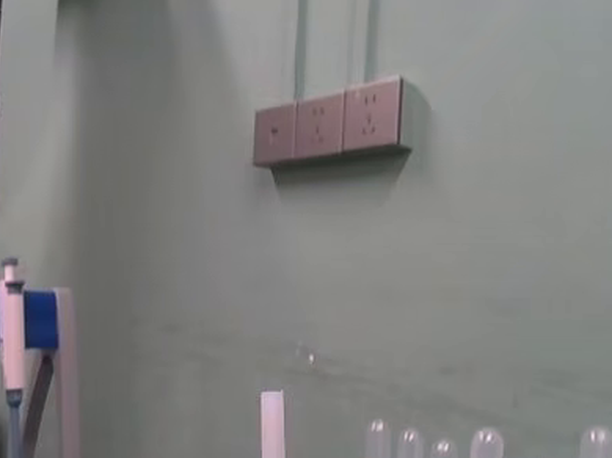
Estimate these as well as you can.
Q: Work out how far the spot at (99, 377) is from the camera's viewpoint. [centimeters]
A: about 126.7 centimeters
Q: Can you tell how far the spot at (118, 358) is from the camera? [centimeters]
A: about 122.9 centimeters
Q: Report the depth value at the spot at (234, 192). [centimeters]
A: about 105.5 centimeters
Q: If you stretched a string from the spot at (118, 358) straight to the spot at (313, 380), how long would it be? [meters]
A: about 0.522 meters
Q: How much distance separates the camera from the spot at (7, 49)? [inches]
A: about 69.6 inches
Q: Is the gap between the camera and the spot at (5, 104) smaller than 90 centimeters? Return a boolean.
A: false
